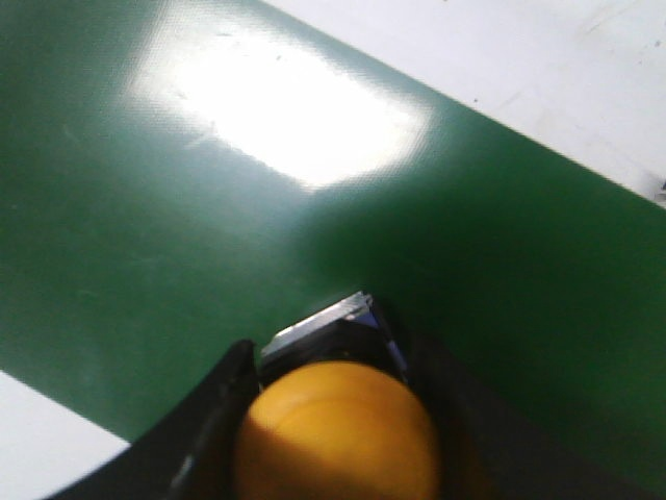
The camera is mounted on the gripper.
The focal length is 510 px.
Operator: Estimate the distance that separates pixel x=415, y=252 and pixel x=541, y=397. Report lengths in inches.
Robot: 2.3 in
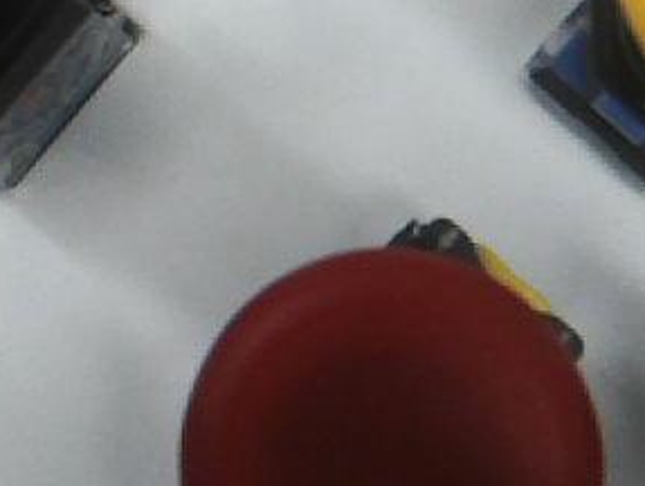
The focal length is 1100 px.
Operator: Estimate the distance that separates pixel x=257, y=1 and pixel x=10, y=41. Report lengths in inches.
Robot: 1.8 in
